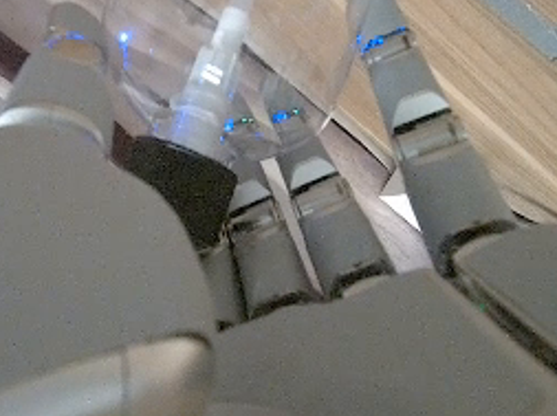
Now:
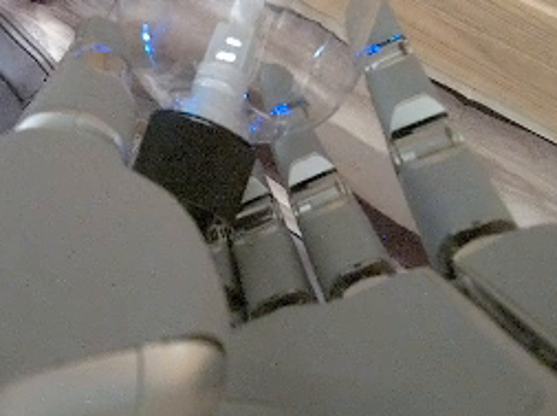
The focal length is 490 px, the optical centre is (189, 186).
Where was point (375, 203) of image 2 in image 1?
[131, 131]
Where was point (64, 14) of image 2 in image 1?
out of view
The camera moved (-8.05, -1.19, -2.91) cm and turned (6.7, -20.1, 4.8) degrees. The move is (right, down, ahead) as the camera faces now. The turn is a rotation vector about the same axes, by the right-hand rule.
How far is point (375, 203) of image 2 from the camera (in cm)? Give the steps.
In image 1: (131, 131)
Lens distortion: small
Corrected for the turn = (131, 131) rotated by (-6.7, 20.1, -4.8) degrees = (303, 186)
Shift in x = 303 − 375 = -72 px
Pixels from centre = 303 − 189 = 114 px
Depth = (focal length × move right − pixels from centre × move ahead) / shift = (490 × (-8.05) − 114 × (-2.91)) / (-72) = (-3944.5 − (-331.74)) / (-72) = -3612.76 / (-72) = 50.2 cm
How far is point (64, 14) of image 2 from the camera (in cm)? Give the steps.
In image 1: out of view, so can't triangulate
Depth ≈ 68.2 cm
